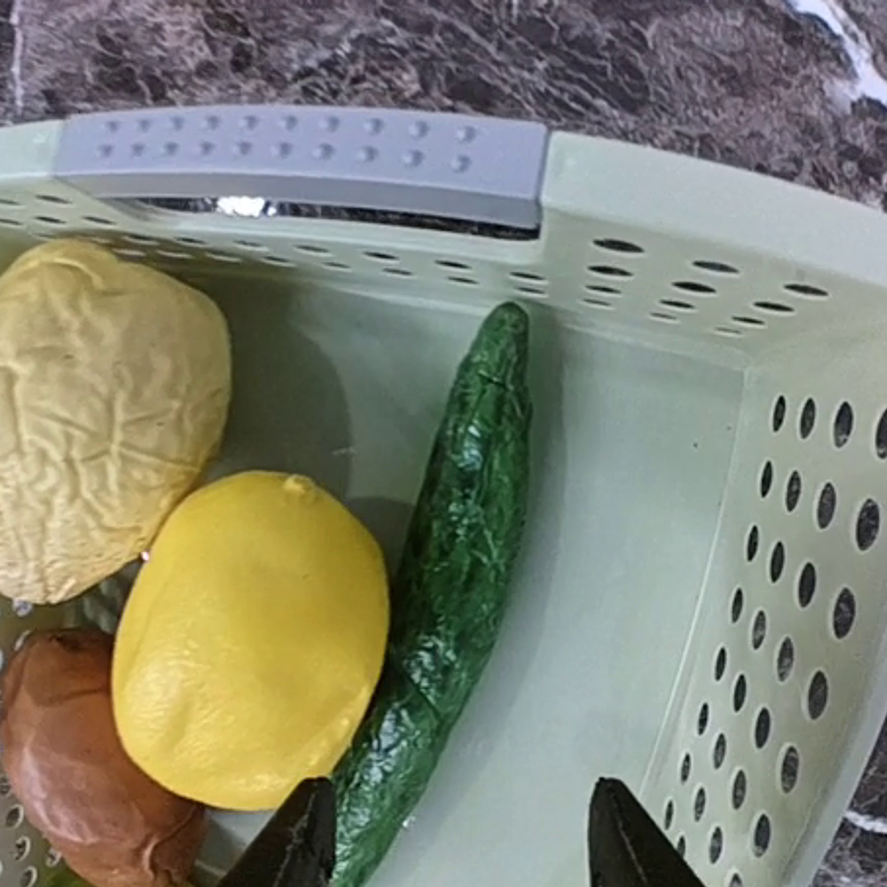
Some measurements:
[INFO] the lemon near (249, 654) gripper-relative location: Left by 1.6 inches, up by 0.2 inches and forward by 1.2 inches.
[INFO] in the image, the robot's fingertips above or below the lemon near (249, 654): Below.
